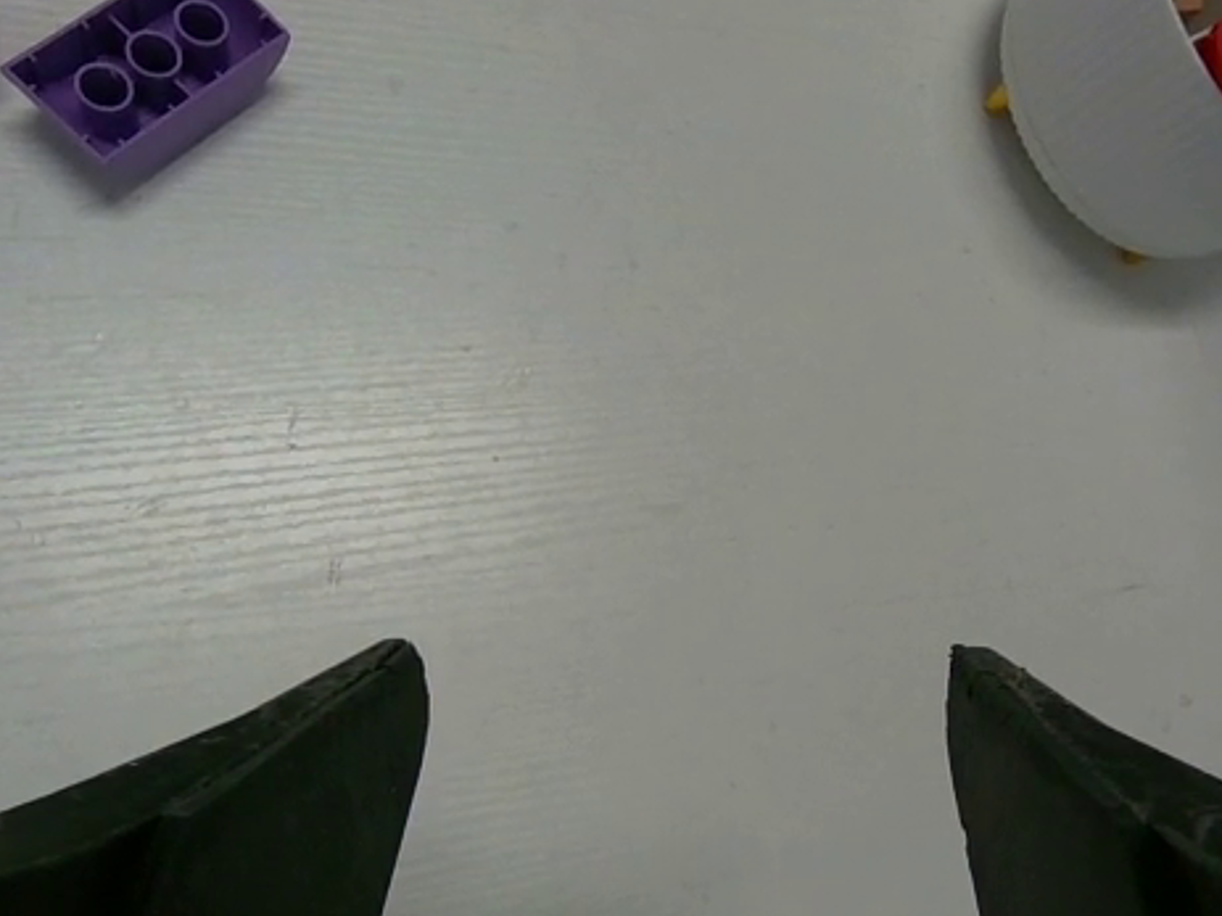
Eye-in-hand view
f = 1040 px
The physical length of the purple lego at <143, 77> comes to roughly 6 cm.
The Euclidean distance from the round white divided bowl at <1136, 138> to the purple lego at <143, 77> measures 31 cm.
Of the round white divided bowl at <1136, 138> and the purple lego at <143, 77>, nearest the camera position is the purple lego.
